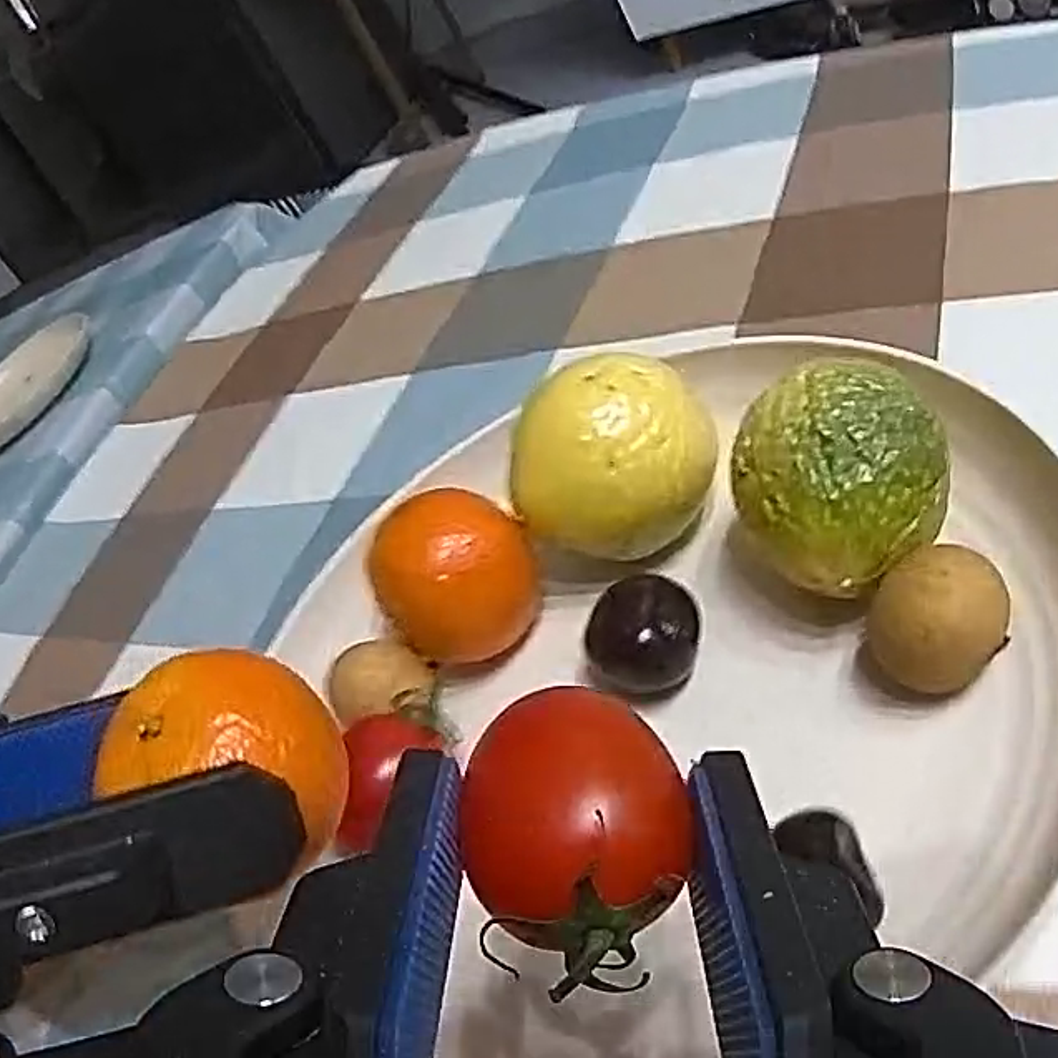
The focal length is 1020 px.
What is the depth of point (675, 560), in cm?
24.6
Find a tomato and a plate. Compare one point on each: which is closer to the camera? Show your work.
Tomato: at (572, 809), depth ≈ 10.8 cm
Plate: at (45, 359), depth ≈ 88.5 cm
Depths: 10.8 < 88.5
Closer: tomato
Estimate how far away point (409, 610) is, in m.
0.230
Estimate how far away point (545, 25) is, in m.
2.146
